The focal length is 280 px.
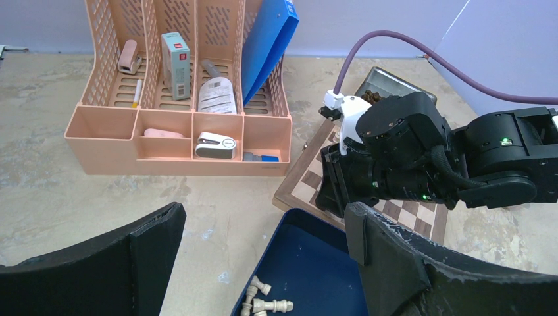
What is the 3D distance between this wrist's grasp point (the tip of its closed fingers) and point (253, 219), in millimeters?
317

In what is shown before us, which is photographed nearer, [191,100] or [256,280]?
[256,280]

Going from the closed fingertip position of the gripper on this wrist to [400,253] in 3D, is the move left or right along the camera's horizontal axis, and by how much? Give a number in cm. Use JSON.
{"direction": "right", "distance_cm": 4.4}

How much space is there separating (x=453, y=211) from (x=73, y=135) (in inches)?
26.27

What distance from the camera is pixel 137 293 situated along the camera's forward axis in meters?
0.099

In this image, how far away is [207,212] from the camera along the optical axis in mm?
444

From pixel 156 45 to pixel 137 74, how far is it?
76mm

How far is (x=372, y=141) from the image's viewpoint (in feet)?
0.873

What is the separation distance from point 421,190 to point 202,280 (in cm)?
30.1

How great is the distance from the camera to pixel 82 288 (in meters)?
0.071

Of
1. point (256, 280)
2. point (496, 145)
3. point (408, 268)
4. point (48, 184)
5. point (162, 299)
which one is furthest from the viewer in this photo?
point (48, 184)

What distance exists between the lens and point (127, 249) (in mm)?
92

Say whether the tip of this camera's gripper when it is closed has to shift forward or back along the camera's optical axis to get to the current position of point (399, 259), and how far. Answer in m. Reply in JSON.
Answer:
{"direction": "back", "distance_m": 0.061}

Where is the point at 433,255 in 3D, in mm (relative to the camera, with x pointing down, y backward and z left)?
(26, -78, -42)

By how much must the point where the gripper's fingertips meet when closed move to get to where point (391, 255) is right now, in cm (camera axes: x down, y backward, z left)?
(0.6, 5.5, -4.3)

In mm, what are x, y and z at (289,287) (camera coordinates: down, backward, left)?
(180, -402, -9)

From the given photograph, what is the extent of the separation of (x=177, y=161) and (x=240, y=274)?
0.646 feet

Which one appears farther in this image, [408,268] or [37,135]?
[37,135]

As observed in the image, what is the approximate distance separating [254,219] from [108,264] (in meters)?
0.379

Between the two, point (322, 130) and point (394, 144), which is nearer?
point (394, 144)

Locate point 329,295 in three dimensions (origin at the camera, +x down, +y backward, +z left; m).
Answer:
(0.195, -0.407, -0.067)

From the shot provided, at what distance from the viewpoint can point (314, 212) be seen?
459 millimetres

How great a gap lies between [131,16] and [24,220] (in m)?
0.412

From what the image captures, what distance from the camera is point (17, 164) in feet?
1.386

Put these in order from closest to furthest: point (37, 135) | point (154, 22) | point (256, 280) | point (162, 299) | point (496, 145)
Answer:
point (162, 299), point (496, 145), point (256, 280), point (37, 135), point (154, 22)

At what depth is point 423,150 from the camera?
0.264 m

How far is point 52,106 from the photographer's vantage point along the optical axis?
499 millimetres
